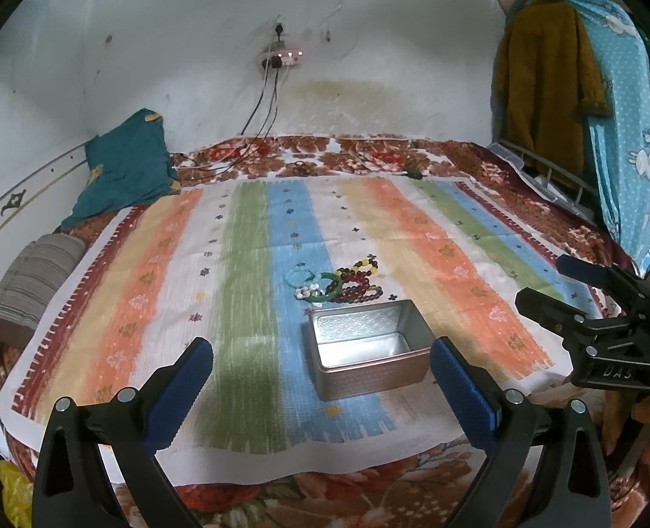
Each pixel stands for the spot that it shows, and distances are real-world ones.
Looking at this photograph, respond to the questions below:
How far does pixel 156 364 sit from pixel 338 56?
4.029ft

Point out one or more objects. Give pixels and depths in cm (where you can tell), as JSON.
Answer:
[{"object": "striped grey pillow", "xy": [34, 279]}, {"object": "empty silver metal tin", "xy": [367, 352], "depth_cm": 35.0}, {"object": "striped cloth", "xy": [247, 258], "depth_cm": 51.8}, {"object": "wall socket", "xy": [279, 58], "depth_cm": 81.5}, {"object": "teal cushion", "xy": [123, 175], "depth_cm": 71.9}]

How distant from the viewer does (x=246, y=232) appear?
23.59 inches

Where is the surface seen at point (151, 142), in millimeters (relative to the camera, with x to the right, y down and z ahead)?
(-731, -515, 867)

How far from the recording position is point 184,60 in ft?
2.521

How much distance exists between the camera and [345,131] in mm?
1111

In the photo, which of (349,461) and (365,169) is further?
(365,169)

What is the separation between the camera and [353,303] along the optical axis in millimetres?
438

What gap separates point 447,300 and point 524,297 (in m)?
0.332

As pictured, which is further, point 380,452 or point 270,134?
point 270,134

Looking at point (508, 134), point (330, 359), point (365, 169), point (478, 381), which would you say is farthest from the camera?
point (508, 134)

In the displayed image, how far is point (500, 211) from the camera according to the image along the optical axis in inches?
31.23

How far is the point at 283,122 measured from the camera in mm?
1041

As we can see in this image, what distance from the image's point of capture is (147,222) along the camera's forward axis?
0.633 meters

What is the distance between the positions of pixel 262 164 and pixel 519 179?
3.885 ft

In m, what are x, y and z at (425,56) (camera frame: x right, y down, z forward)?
(0.481, -0.984, 0.916)

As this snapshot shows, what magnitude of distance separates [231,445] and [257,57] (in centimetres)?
123.7

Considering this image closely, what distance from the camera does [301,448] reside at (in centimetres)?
22.3
